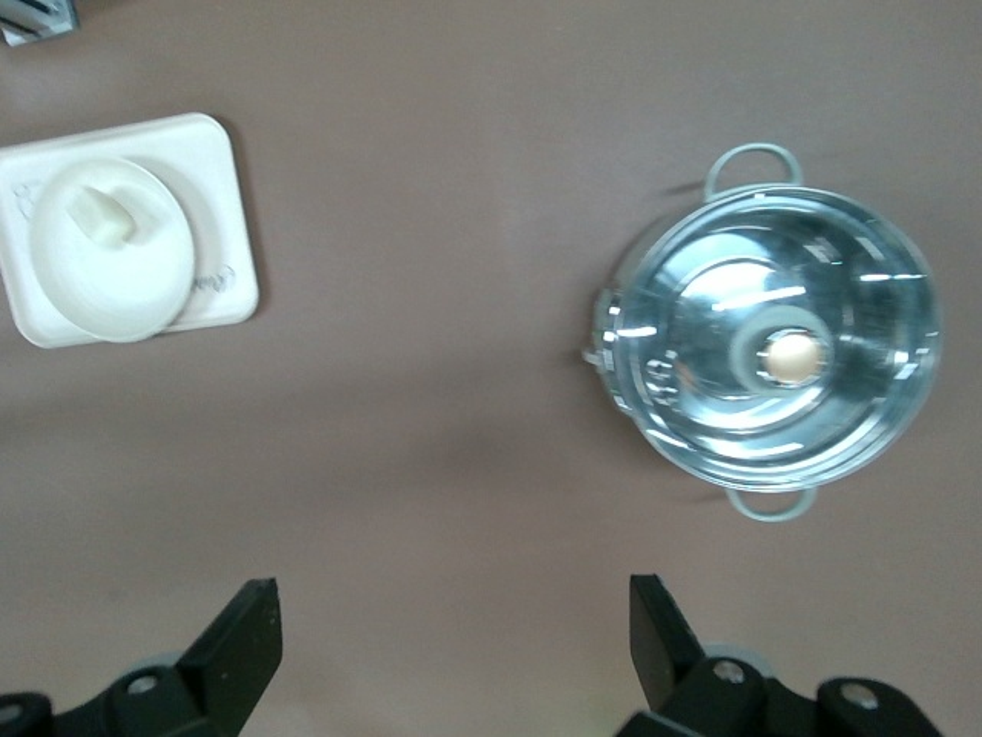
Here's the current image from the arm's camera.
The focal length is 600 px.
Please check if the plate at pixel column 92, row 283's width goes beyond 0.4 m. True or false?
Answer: false
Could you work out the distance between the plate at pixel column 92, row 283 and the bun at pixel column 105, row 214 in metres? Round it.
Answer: 0.10
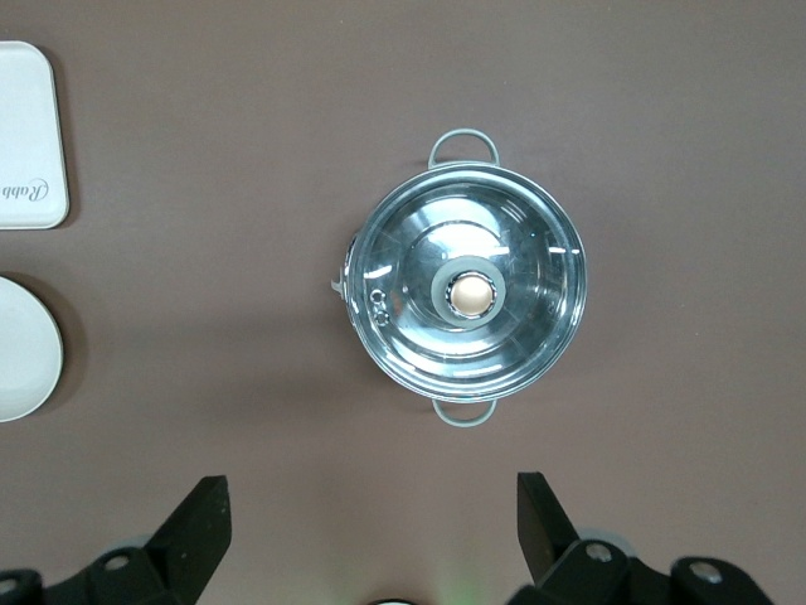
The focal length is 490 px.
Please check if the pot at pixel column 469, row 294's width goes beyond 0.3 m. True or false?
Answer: false
